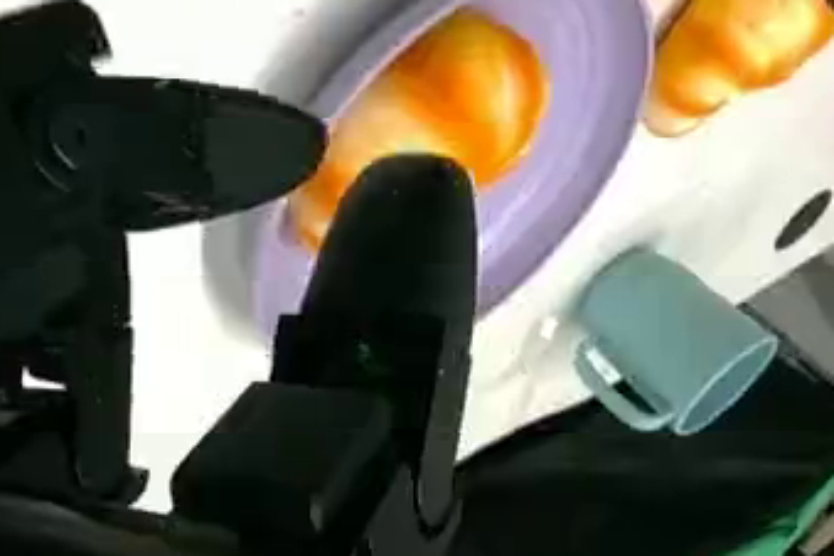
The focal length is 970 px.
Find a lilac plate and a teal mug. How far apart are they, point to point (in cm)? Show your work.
Lilac plate: at (571, 8), depth: about 35.9 cm
Teal mug: at (680, 343), depth: about 53.6 cm
Gap across the image: about 16.2 cm
Depth gap = 53.6 - 35.9 = 17.7 cm
Total distance = sqrt(gap across the image^2 + depth gap^2) = sqrt(16.2^2 + 17.7^2) = 24.0 cm
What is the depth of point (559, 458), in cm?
98.1
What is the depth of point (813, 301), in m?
1.742
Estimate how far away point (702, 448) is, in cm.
101.0
